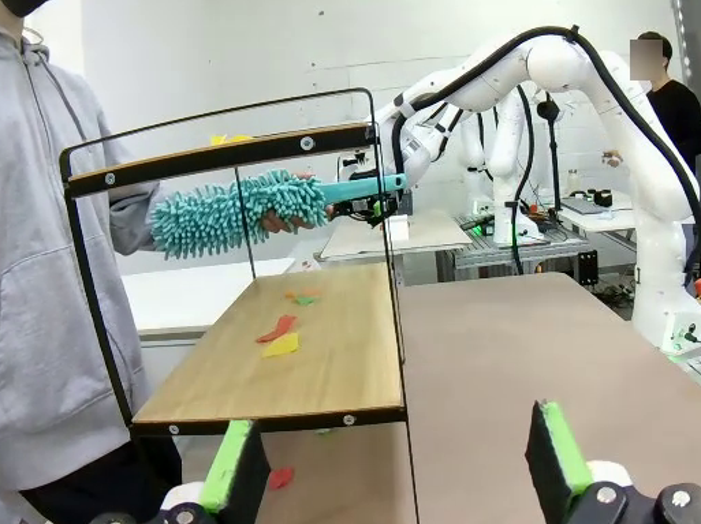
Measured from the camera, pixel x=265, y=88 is 134.0 inches away.
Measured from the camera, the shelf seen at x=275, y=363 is 16.0 inches away.
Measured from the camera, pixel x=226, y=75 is 133.1 inches away.
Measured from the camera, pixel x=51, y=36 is 63.4 inches away.
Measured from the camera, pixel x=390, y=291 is 22.2 inches away.
